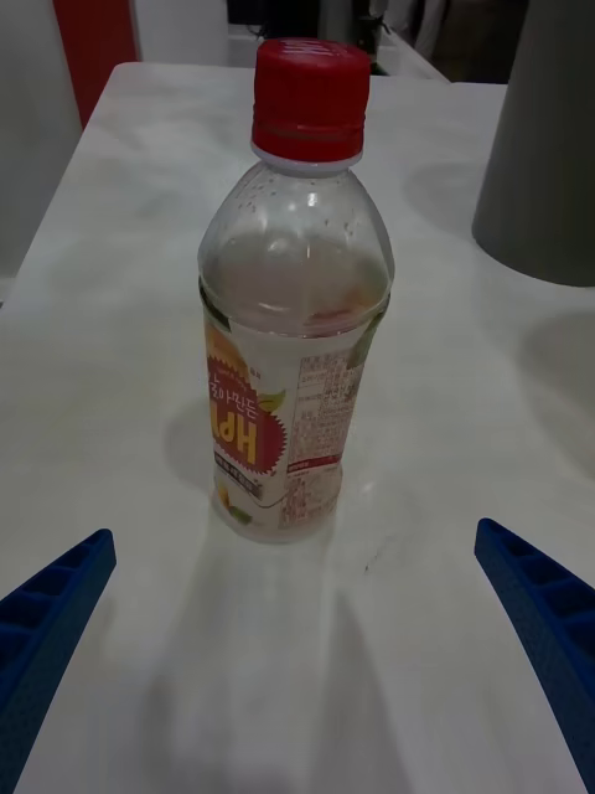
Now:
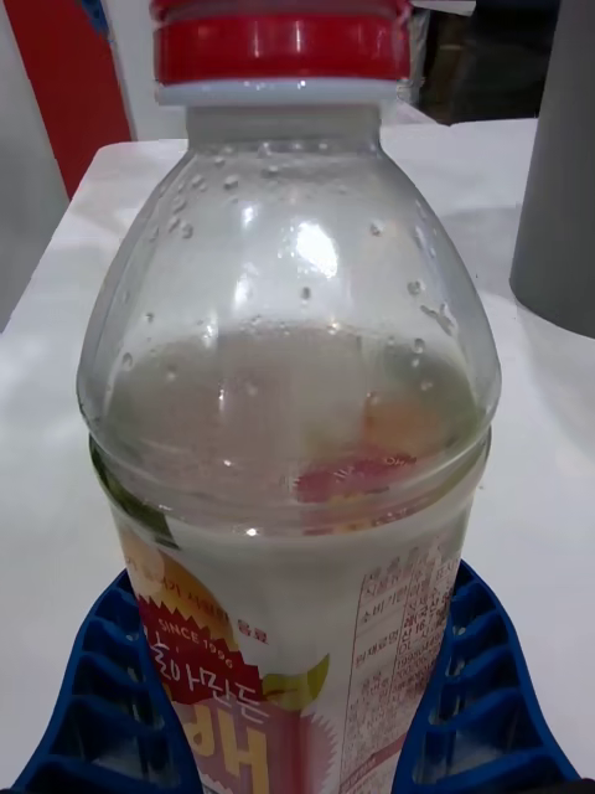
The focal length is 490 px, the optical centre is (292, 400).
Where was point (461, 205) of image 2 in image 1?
[445, 159]
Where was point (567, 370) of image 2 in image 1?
[501, 296]
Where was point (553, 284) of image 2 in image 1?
[502, 229]
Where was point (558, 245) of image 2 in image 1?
[509, 195]
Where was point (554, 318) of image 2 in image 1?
[501, 257]
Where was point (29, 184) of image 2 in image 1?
[43, 89]
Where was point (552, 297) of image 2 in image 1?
[501, 239]
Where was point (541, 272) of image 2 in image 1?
[494, 218]
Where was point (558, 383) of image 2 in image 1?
[492, 305]
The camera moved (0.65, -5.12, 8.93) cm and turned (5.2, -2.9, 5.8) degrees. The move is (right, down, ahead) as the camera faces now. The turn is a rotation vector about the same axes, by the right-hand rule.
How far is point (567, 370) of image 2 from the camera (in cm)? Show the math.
Match in image 1: (501, 296)
Lens distortion: small
With the camera's turn undone = (501, 296) rotated by (-5.2, 2.9, -5.8) degrees = (518, 318)
Parallax in y = 318 - 370 = -52 px
Pixels from centre = 318 - 400 = -82 px
Depth = (focal length × move down - pixels from centre × move ahead) / parallax = (490 × (-5.12) - (-82) × 8.93) / (-52) = (-2508.8 - (-732.26)) / (-52) = -1776.54 / (-52) = 34.2 cm
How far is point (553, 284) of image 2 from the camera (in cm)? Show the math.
Match in image 1: (502, 229)
Lens distortion: small
With the camera's turn undone = (502, 229) rotated by (-5.2, 2.9, -5.8) degrees = (509, 253)
Parallax in x = 509 - 553 = -44 px
Pixels from centre = 509 - 292 = 217 px
Depth = (focal length × move right - pixels from centre × move ahead) / parallax = (490 × 0.65 - 217 × 8.93) / (-44) = (318.5 - 1937.81) / (-44) = -1619.31 / (-44) = 36.8 cm
